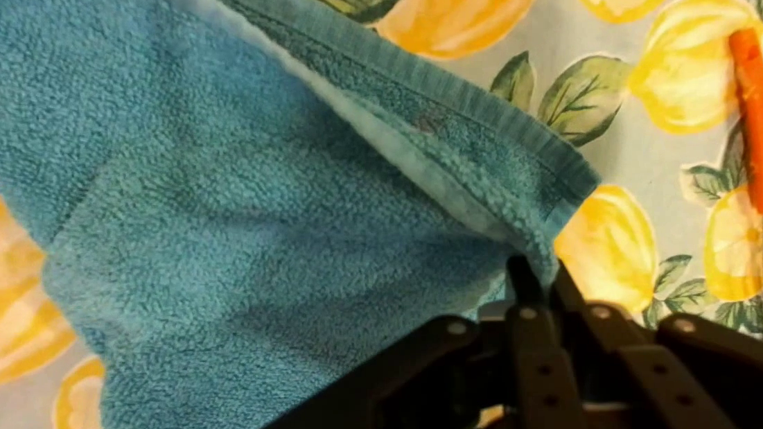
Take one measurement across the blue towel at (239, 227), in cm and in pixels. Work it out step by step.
Actual size ≈ 21.1 cm
Edge pixels: (24, 227), (562, 227)
Size in the image = 562 - 24 = 538 px
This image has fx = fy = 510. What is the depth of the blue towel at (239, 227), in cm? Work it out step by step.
Depth = focal length · actual size / size in the image = 510 · 21.1 / 538 = 20.0 cm
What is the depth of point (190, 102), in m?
0.175
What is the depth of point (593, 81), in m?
0.241
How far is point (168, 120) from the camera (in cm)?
17.5
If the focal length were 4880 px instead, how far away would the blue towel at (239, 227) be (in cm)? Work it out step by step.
Depth = focal length · actual size / size in the image = 4880 · 21.1 / 538 = 191.4 cm
